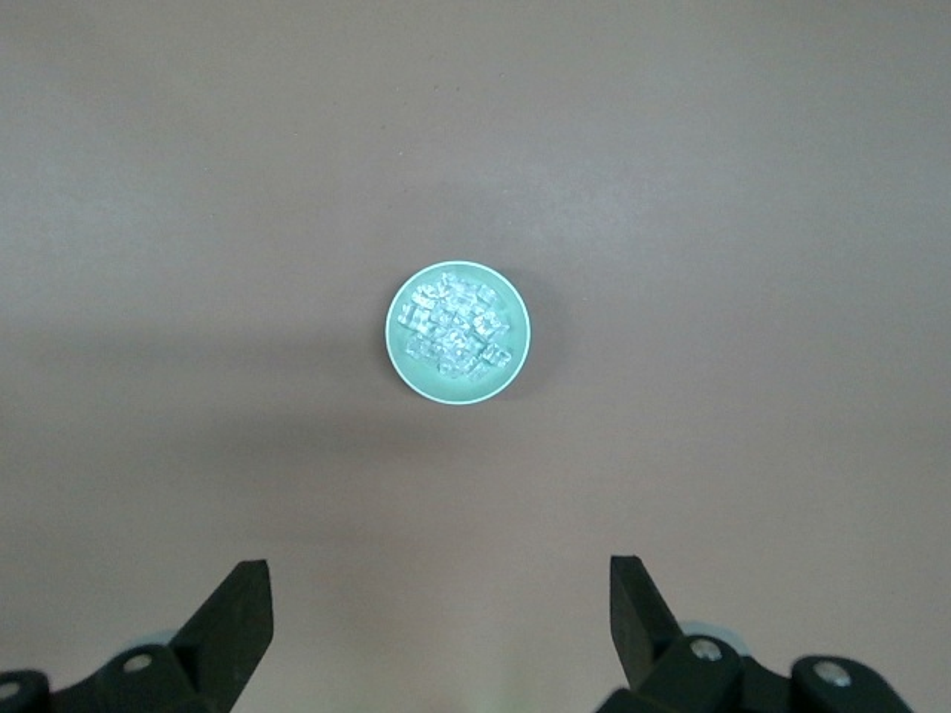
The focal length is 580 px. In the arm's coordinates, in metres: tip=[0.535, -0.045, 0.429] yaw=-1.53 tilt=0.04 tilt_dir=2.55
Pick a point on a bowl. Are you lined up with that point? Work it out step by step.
Bowl: at (421, 375)
Spot straight below the gripper: (473, 358)
Gap right in the picture ≈ -0.052 m
Gap up in the picture ≈ -0.015 m
Picture right, in the arm's axes = (cos(yaw), sin(yaw)) = (cos(-1.53), sin(-1.53)) = (0.041, -0.999)
Picture up, in the arm's axes = (-sin(yaw), cos(yaw)) = (0.999, 0.041)
Move = gap right × picture right + gap up × picture up = -0.052 × (0.041, -0.999) + (-0.015) × (0.999, 0.041) = (-0.017, 0.051) m
Target = tip + move = (0.535, -0.045) + (-0.017, 0.051) = (0.518, 0.006) m
Length of the move = √((-0.017)² + 0.051²) = 0.054 m
Lined up (within 0.02 m)? 0.054 ≥ 0.02, so no
